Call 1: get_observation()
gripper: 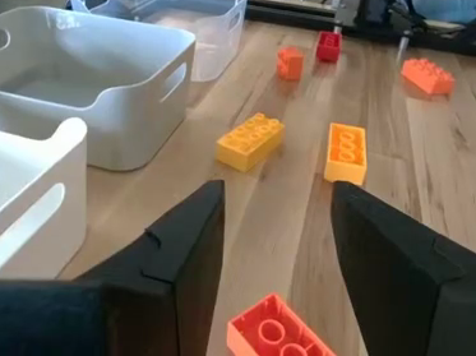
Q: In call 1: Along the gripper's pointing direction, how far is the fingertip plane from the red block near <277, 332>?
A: 0.06 metres
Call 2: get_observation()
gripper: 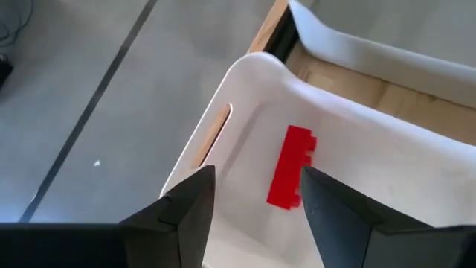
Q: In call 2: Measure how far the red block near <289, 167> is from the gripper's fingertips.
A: 0.08 metres
